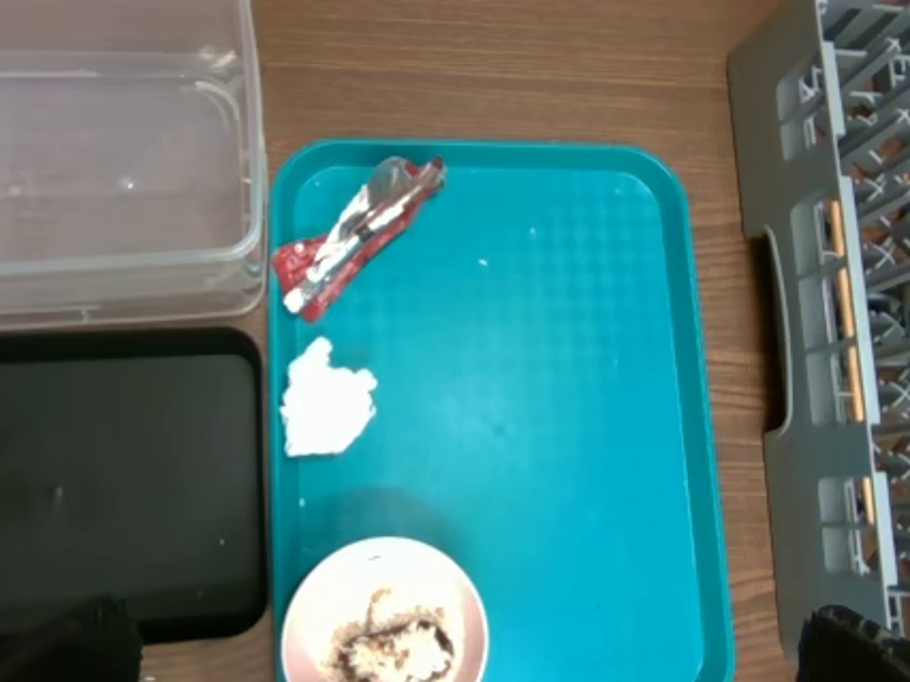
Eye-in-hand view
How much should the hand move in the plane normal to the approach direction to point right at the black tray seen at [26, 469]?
0.278 m to the left, 0.164 m down
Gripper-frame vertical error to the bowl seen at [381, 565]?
0.217 m down
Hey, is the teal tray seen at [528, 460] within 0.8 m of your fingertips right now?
Yes
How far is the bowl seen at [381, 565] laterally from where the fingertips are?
0.056 m to the left
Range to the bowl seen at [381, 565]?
0.432 m
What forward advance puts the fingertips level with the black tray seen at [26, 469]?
0.293 m
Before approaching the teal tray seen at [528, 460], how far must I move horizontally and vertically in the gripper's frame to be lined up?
0.039 m to the right, 0.187 m down
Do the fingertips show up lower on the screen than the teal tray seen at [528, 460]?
Yes
